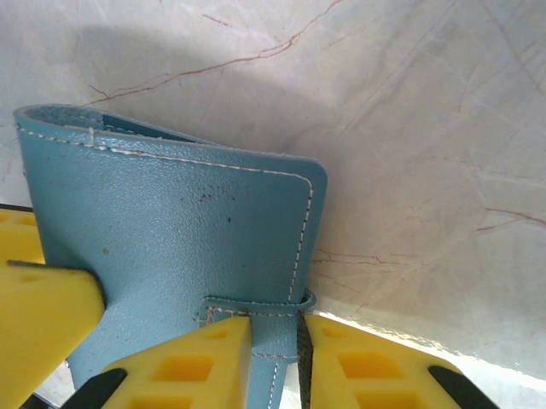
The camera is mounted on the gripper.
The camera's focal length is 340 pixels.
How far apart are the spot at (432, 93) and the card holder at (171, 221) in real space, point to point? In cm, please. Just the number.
6.2
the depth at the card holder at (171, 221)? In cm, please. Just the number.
8.0
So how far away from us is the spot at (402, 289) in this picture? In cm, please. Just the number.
8.5
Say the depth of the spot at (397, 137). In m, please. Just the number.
0.069
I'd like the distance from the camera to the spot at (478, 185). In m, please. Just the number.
0.066
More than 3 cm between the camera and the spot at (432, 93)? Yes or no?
yes
